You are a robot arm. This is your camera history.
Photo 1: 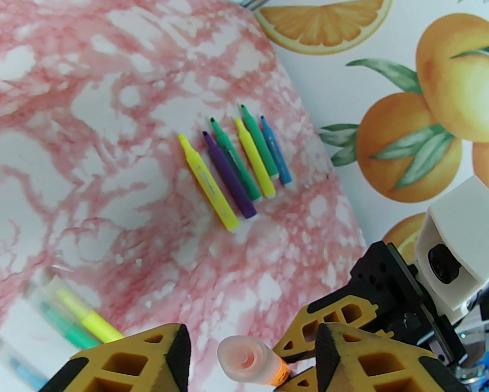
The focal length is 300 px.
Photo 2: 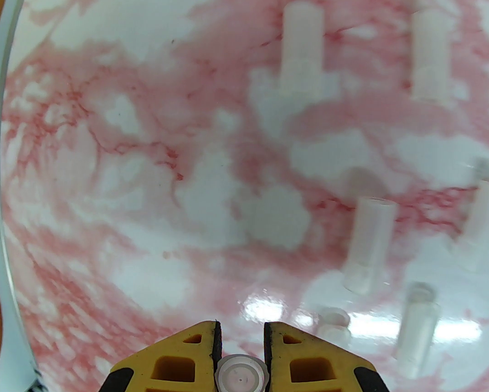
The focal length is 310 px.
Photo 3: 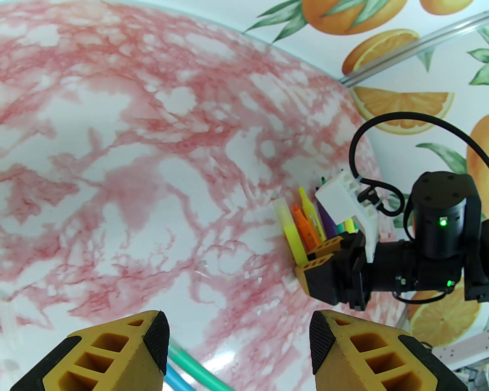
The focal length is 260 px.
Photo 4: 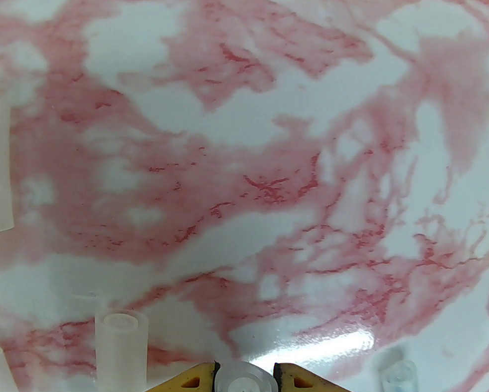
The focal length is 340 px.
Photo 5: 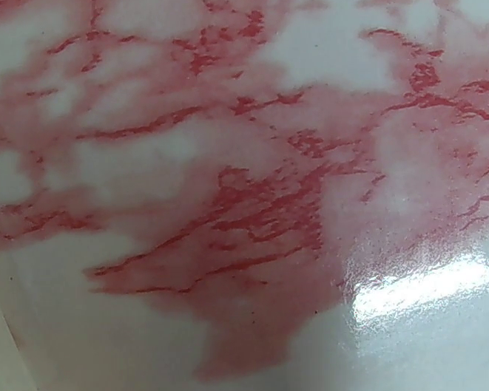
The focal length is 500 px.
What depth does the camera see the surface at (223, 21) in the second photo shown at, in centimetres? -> 11.5
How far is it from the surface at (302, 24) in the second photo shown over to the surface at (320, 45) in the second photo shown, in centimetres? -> 1.1
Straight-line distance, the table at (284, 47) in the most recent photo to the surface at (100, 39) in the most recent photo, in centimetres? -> 2.6
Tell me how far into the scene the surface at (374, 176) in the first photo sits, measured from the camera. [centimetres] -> 69.4
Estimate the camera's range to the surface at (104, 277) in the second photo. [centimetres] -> 15.7
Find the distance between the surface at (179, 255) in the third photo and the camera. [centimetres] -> 22.1
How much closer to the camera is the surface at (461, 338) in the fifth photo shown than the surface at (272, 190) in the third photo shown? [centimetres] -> 23.2
